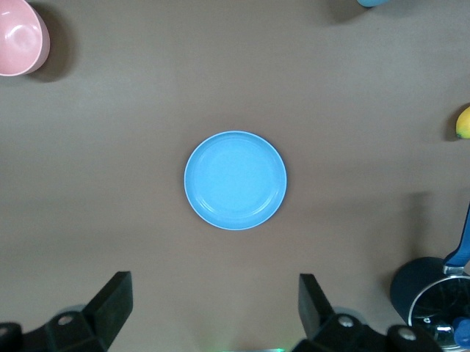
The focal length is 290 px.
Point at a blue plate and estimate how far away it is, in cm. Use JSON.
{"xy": [236, 176], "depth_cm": 56.8}
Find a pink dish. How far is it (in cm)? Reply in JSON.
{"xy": [25, 42], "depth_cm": 52.3}
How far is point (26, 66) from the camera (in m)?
0.528
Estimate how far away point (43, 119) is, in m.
0.555
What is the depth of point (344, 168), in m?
0.567
